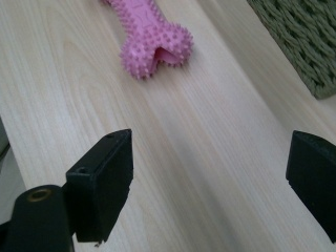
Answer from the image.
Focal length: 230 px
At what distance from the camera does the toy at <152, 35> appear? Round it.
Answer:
Around 17 centimeters
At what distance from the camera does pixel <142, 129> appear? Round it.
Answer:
Around 18 centimeters
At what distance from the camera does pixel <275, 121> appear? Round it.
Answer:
Around 18 centimeters
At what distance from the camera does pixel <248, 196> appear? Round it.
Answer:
Around 16 centimeters
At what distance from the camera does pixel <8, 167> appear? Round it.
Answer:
Around 26 centimeters
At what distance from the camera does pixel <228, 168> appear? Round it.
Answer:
Around 17 centimeters
